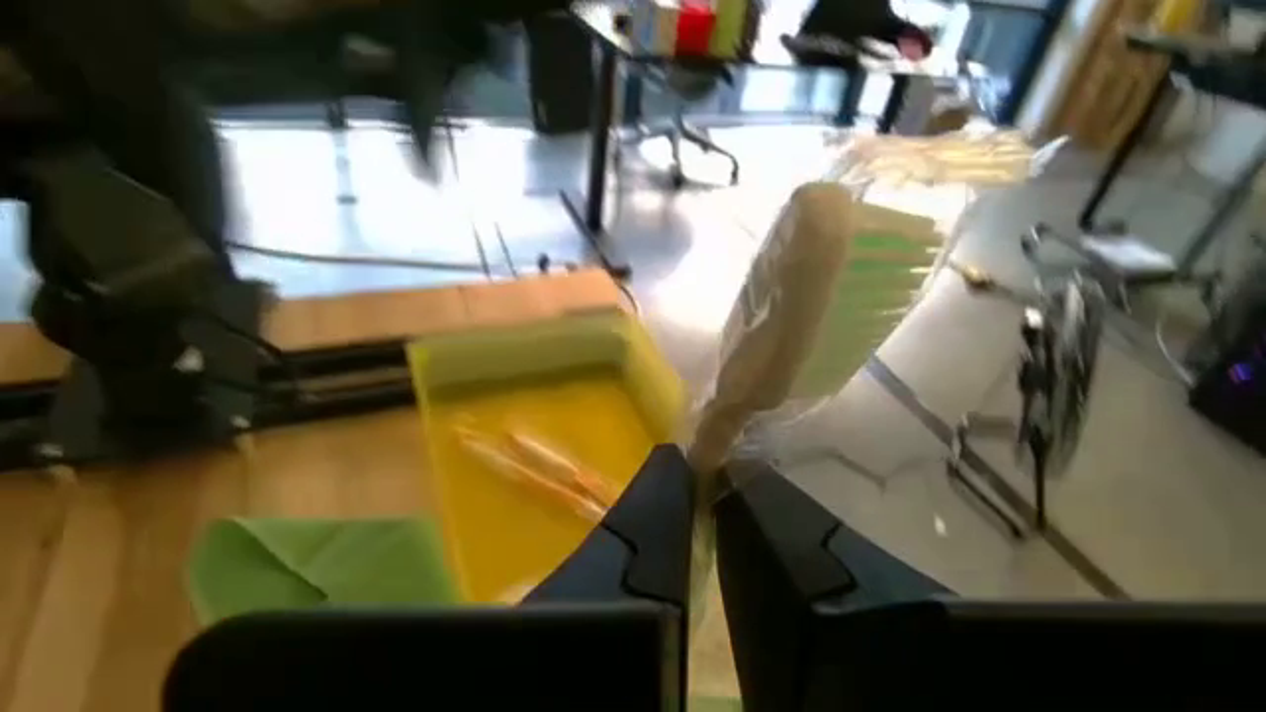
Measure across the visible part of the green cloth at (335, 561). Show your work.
Real span ≈ 14.8 cm
Edges: (189, 574), (442, 552)
Span in the image = √((442 − 189)² + (574 − 552)²) = 254 px
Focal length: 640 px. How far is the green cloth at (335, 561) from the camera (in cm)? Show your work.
Distance = focal length × real span ÷ span in the image = 640 × 14.8 ÷ 254 = 37.3 cm
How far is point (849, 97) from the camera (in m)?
4.103
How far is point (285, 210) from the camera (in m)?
2.550
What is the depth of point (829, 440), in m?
1.830
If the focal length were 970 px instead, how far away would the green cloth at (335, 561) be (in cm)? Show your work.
Distance = focal length × real span ÷ span in the image = 970 × 14.8 ÷ 254 = 56.5 cm
